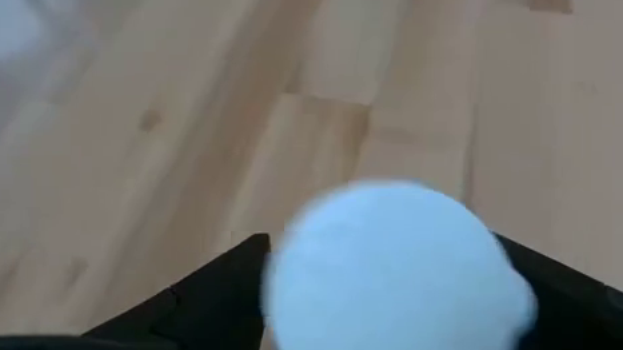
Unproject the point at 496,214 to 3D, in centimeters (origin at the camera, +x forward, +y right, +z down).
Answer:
(15.8, 7.0, 1.5)

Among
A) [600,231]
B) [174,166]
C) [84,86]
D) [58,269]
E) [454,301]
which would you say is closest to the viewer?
[454,301]

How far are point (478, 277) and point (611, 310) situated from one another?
21 mm

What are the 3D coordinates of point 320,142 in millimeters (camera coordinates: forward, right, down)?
(188, 4, -14)

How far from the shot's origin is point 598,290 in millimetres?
70

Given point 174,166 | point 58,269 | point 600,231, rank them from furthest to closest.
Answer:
point 174,166 → point 58,269 → point 600,231

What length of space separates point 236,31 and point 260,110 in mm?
62

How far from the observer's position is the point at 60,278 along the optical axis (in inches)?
6.60

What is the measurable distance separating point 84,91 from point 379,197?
0.203 m

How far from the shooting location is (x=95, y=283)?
0.164 meters

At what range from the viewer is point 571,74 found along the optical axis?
0.191 metres

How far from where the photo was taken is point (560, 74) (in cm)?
19.2

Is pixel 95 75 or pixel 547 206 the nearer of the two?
pixel 547 206

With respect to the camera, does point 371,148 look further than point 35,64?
No

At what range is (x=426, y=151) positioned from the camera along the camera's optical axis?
17.8 centimetres

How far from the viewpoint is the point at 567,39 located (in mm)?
204

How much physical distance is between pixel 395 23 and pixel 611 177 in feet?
0.413

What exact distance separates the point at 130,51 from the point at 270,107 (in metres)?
0.094

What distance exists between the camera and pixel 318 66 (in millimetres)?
214

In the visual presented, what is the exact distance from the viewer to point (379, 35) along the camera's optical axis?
0.728 feet

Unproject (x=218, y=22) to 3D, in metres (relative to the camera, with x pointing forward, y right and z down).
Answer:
(0.244, -0.052, -0.086)

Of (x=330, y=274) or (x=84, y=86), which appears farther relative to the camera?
(x=84, y=86)

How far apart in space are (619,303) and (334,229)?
1.83 inches
